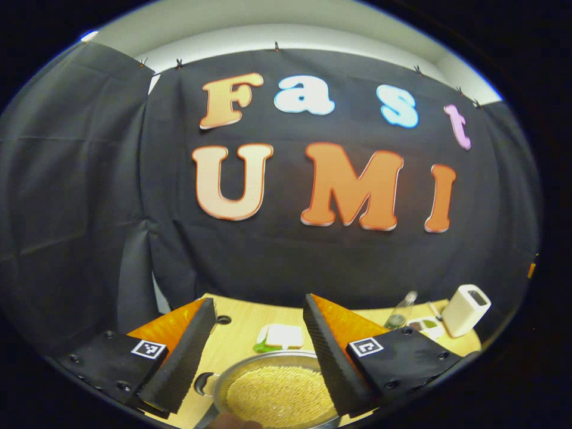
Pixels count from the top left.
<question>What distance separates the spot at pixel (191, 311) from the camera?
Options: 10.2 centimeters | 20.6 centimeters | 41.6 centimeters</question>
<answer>10.2 centimeters</answer>
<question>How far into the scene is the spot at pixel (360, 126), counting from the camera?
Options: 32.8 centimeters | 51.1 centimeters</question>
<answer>51.1 centimeters</answer>
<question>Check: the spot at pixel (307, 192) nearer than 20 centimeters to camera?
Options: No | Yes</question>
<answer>No</answer>
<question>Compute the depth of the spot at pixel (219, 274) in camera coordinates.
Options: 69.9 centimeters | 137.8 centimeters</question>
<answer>69.9 centimeters</answer>
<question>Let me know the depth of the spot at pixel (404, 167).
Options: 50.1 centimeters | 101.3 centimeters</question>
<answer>50.1 centimeters</answer>
